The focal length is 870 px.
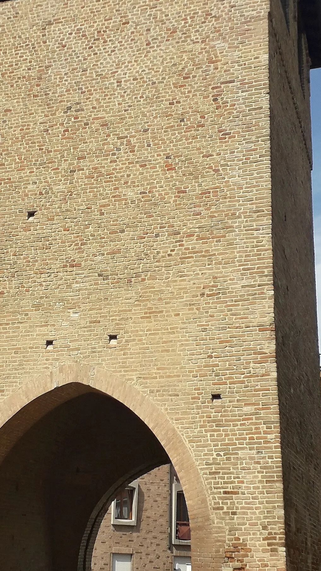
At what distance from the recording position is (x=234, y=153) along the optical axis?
39.2 ft

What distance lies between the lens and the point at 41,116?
1325cm

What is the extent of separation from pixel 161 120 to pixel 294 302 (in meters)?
3.40

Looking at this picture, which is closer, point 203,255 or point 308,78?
point 203,255

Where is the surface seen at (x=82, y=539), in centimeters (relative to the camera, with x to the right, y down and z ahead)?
(-140, 455, 1540)

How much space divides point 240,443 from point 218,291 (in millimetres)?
1998

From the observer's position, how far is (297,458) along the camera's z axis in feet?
39.1

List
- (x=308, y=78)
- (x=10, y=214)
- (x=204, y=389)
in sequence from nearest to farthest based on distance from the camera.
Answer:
(x=204, y=389), (x=10, y=214), (x=308, y=78)

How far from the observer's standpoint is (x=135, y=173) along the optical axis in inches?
487

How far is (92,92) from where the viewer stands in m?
13.1

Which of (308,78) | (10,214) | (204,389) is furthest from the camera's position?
(308,78)

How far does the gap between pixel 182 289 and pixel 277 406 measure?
80.6 inches

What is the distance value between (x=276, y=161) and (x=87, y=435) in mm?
6104

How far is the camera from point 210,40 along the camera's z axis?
1269cm

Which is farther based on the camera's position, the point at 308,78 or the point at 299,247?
the point at 308,78

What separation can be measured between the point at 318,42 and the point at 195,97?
21.6ft

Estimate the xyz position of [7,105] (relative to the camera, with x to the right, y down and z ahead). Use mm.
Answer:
(-2405, -2821, 13515)

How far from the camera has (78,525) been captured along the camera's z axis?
15.4 m

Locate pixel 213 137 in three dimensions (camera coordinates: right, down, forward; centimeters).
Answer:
(74, -205, 1212)

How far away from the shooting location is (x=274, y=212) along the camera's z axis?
1171 centimetres

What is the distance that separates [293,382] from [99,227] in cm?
352

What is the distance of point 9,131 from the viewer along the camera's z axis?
13.3 metres

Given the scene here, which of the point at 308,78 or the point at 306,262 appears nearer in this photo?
the point at 306,262
